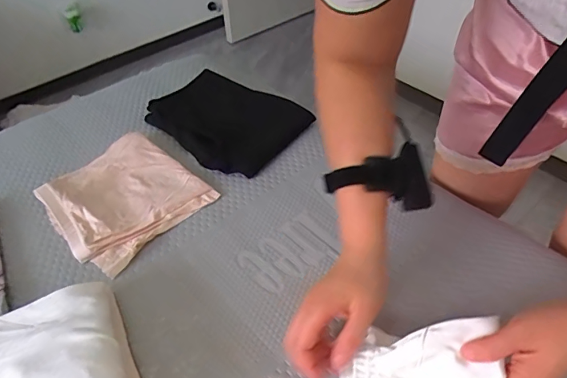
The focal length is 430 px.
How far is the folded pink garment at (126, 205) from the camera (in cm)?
63.5
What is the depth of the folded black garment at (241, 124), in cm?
76.5
